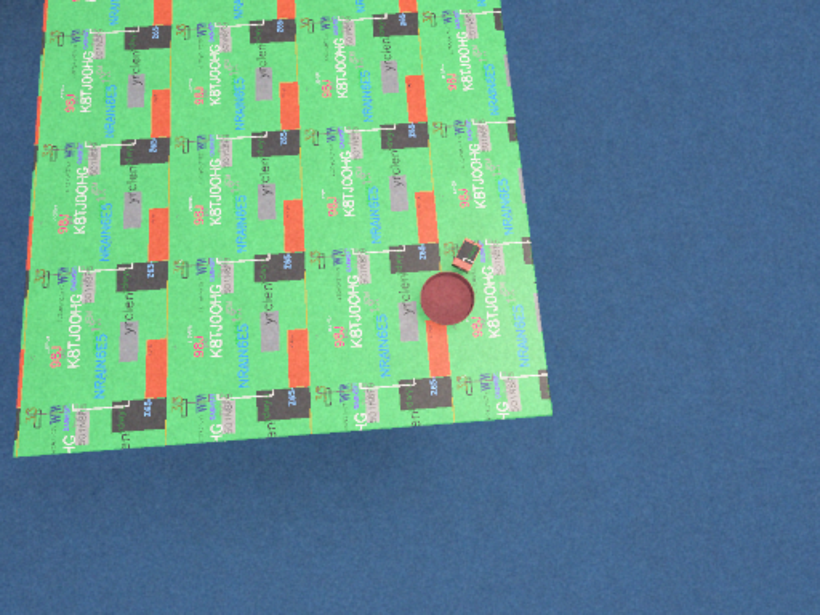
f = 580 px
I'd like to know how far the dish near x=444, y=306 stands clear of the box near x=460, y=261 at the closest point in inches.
Roughly 0.5 in
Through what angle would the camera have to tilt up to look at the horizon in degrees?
Roughly 77°
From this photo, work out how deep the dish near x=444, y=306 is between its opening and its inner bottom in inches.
Roughly 0.7 in
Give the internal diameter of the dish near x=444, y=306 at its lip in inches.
Roughly 3.6 in
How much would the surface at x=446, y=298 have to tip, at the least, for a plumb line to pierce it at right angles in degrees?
Roughly 0°
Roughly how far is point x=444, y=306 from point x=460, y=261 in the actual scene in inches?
Roughly 3.3 in
